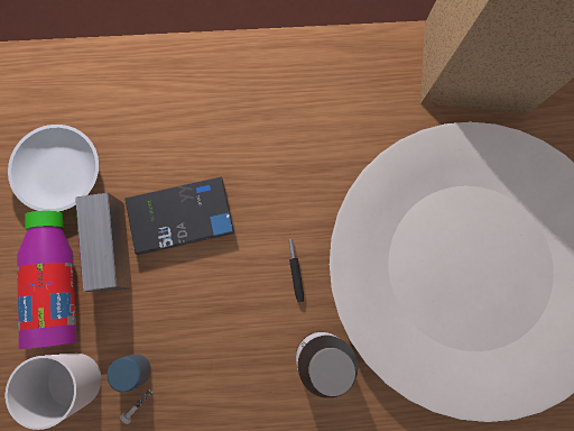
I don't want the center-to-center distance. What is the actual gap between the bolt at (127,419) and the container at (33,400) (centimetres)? Roughly 3 cm.
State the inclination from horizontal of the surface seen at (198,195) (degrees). Roughly 0°.
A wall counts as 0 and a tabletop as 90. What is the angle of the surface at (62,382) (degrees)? Roughly 90°.
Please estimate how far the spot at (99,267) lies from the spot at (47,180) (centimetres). Roughly 11 cm.
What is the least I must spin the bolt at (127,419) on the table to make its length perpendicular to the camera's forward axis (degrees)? Roughly 48°.
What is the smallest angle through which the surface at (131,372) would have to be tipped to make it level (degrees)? Roughly 1°.
